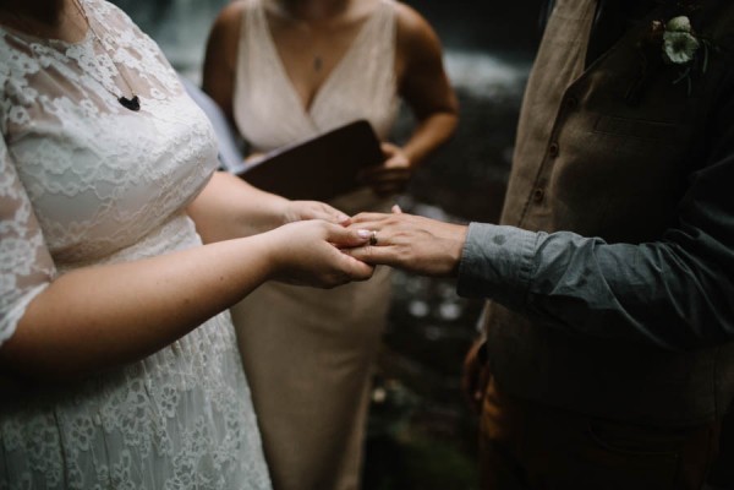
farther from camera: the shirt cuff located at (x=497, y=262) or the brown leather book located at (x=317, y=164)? The brown leather book
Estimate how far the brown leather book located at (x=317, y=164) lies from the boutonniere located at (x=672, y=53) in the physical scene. 69.7 centimeters
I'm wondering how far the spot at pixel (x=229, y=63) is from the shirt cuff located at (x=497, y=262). 91.5 centimeters
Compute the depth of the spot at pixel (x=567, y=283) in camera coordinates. 101.5 centimeters
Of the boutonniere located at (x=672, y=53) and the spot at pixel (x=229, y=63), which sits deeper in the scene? The spot at pixel (x=229, y=63)
